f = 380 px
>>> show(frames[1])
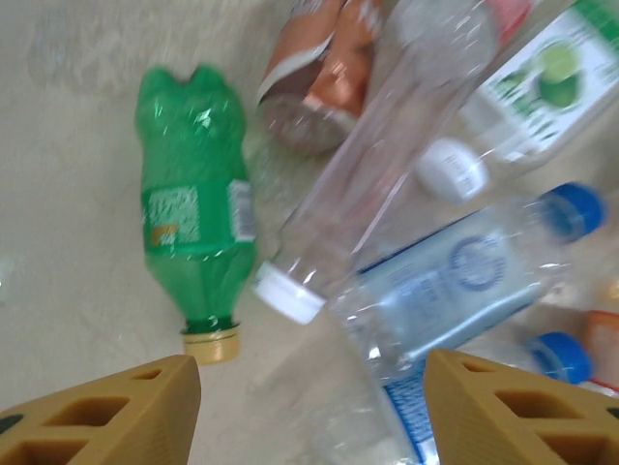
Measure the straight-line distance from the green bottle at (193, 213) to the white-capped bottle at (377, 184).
0.094 m
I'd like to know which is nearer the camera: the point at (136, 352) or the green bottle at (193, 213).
The green bottle at (193, 213)
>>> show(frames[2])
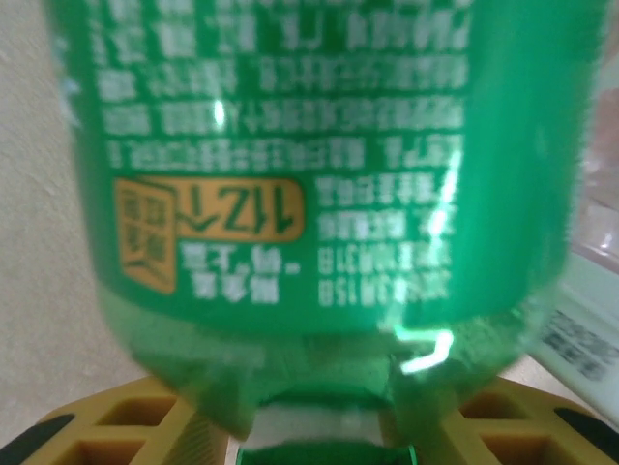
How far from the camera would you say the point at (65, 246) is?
0.085 m
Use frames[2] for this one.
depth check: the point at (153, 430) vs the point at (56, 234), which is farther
The point at (56, 234)
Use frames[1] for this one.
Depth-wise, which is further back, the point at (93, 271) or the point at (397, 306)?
The point at (93, 271)
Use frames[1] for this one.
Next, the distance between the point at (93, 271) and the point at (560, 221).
0.284 m
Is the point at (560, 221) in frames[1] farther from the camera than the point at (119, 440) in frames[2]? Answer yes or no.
Yes
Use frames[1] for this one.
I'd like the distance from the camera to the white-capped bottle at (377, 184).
0.194 m
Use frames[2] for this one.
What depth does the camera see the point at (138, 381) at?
0.078 m
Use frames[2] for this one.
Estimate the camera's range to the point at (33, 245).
0.084 m
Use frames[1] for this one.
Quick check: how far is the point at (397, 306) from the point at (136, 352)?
0.166 m
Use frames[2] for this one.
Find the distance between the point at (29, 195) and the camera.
0.081 m
